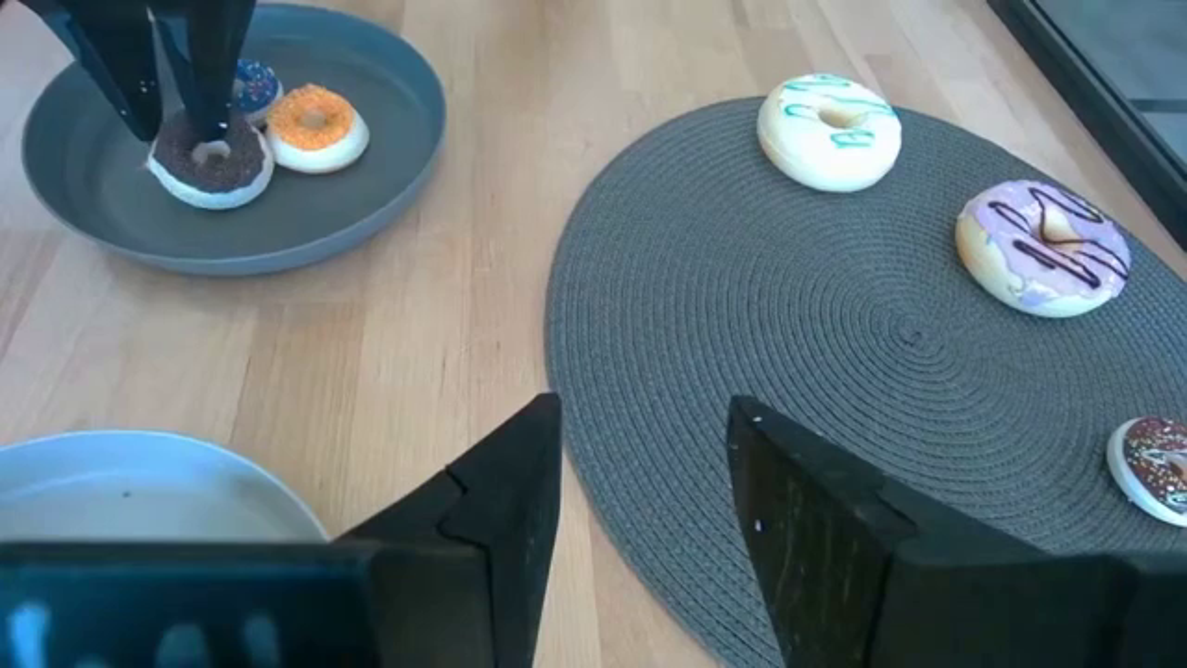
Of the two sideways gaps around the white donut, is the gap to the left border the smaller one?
no
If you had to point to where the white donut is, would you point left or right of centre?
right
